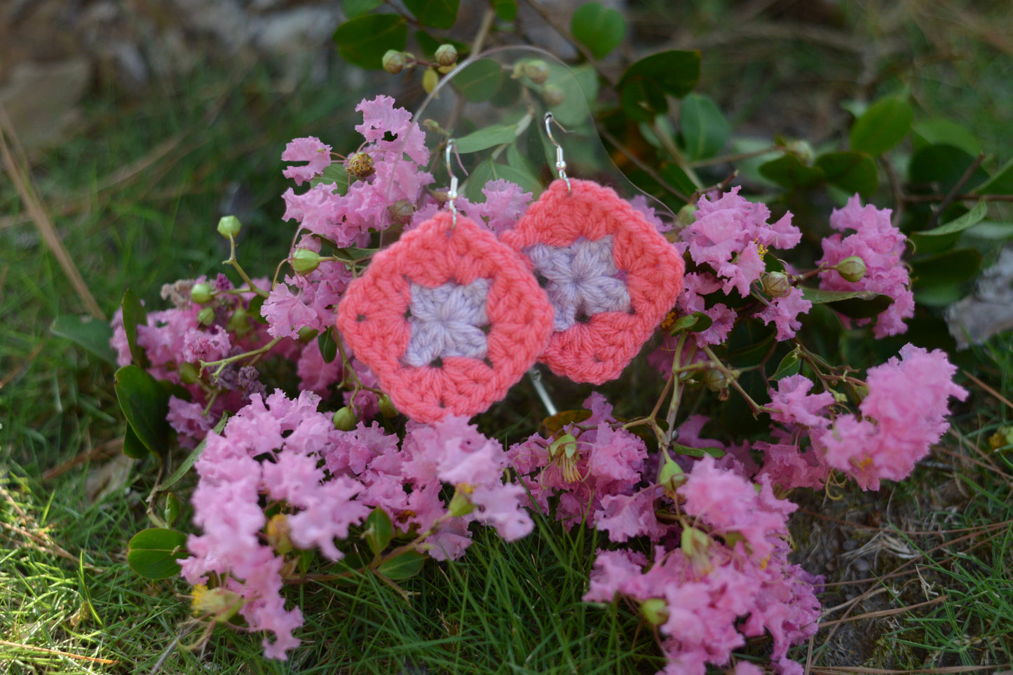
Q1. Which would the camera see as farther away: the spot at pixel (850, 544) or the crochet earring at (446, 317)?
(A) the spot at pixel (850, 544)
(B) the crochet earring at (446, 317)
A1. (A) the spot at pixel (850, 544)

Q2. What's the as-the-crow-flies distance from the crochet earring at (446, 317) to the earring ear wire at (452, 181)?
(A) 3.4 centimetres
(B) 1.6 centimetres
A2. (A) 3.4 centimetres

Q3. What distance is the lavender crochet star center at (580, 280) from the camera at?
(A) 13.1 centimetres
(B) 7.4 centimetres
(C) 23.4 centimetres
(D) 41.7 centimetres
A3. (C) 23.4 centimetres

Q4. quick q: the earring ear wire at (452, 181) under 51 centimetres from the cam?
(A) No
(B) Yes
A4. (B) Yes

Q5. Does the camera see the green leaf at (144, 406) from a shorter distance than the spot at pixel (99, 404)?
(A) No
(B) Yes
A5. (B) Yes

